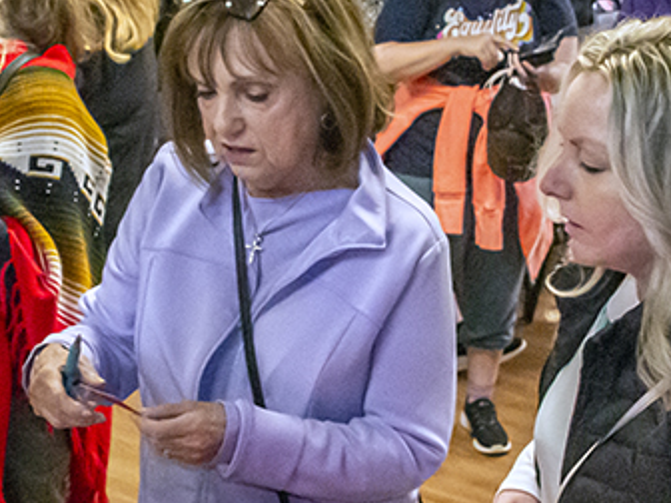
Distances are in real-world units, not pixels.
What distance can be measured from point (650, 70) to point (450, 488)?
2.57 meters

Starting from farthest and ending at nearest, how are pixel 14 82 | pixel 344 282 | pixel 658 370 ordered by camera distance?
1. pixel 14 82
2. pixel 344 282
3. pixel 658 370

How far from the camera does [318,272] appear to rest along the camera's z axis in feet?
5.67

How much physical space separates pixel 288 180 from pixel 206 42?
0.69 feet

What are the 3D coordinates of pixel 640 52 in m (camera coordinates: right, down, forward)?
(0.32, -0.21, 1.45)

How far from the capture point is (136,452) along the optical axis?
3866 mm

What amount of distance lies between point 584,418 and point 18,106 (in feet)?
3.97

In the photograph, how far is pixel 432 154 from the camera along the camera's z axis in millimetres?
3801

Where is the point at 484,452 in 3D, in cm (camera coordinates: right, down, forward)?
(44, 59, 411)

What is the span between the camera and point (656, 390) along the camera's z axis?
1374mm

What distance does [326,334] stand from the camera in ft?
5.62

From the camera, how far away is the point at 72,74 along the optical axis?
2400 millimetres

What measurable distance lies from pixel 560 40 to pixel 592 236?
95.0 inches

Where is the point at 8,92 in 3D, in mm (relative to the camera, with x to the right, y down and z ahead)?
(-553, -269, 2271)

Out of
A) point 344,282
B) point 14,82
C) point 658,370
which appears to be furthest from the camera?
point 14,82

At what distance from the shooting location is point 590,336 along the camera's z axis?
1514 mm

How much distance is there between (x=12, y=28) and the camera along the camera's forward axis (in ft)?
7.80

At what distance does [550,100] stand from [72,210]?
1.94 meters

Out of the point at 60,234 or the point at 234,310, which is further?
the point at 60,234

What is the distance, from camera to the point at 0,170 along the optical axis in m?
2.24

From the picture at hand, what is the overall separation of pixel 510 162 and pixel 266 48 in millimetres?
2047

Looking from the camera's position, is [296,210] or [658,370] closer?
[658,370]
